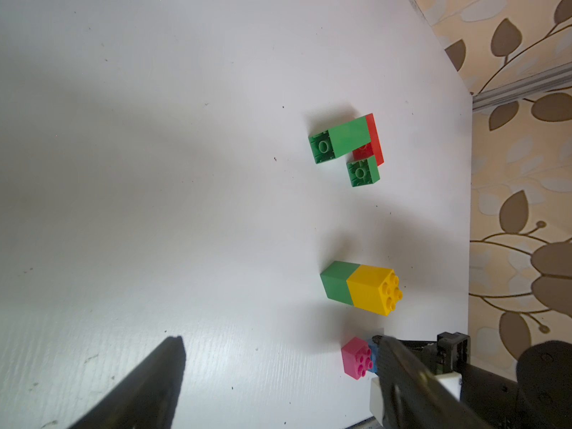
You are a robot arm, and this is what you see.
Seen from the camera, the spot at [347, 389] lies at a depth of 30cm.
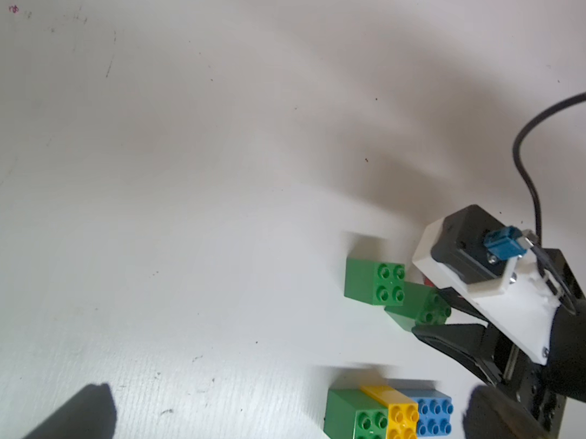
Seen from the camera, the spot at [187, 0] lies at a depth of 25cm.
